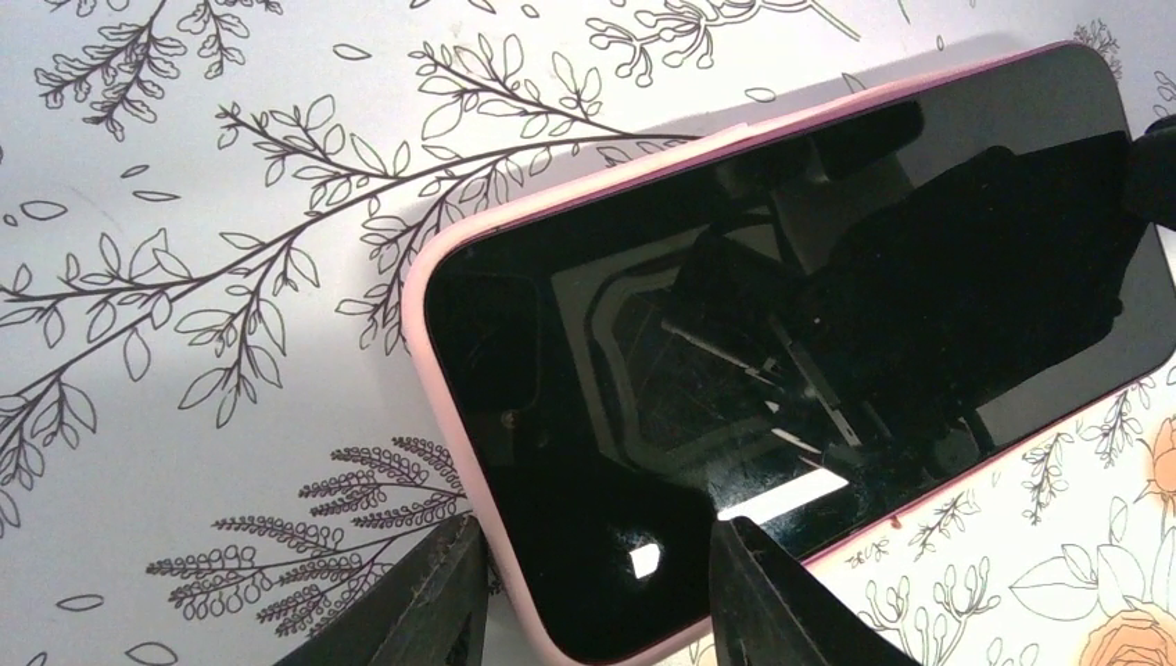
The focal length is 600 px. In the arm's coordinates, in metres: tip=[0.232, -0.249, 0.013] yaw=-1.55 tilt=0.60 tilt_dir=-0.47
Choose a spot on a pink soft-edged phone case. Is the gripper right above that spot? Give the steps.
Pink soft-edged phone case: pixel (590, 188)
Spot straight below the gripper: (601, 548)
Error right in the image ≈ -0.002 m
Error up in the image ≈ 0.057 m
Image right, in the arm's axes = (cos(yaw), sin(yaw)) = (cos(-1.55), sin(-1.55)) = (0.021, -1.000)
Image up, in the arm's axes = (-sin(yaw), cos(yaw)) = (1.000, 0.021)
Move = error right × image right + error up × image up = -0.002 × (0.021, -1.000) + 0.057 × (1.000, 0.021) = (0.057, 0.003) m
Goal = tip + move = (0.232, -0.249) + (0.057, 0.003) = (0.289, -0.246) m
Length of the move = √(0.057² + 0.003²) = 0.057 m
Lined up (within 0.02 m)? 0.057 ≥ 0.02, so no
